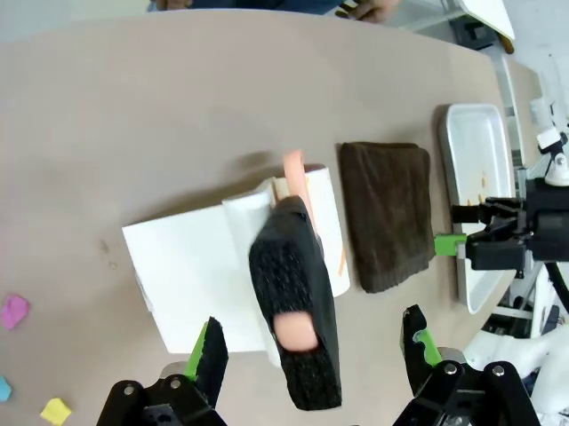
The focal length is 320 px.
Prompt: Quick one: depth of point column 139, row 109?
Response: 21.0 cm

Prompt: Is point column 84, row 296 nearer to the camera than point column 487, row 30, or the other way round?
Response: point column 84, row 296

Prompt: From the camera, how far is point column 144, row 42?
Response: 20.6 cm

Prompt: What's the camera's distance to point column 77, row 48?
Response: 17.7 cm

Prompt: Using depth, how far is point column 487, row 30 from point column 59, row 96?
Response: 363.4 cm

Prompt: If I'm looking through this camera, how far away is point column 305, row 288?
Response: 11.2 cm

Prompt: Point column 59, row 96 — depth?
Response: 17.4 cm

